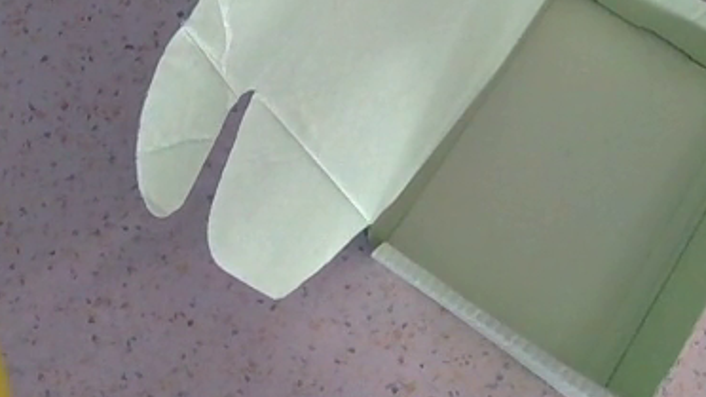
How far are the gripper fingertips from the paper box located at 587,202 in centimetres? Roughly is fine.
22 centimetres
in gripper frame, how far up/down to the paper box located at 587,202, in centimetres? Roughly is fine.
down: 10 centimetres
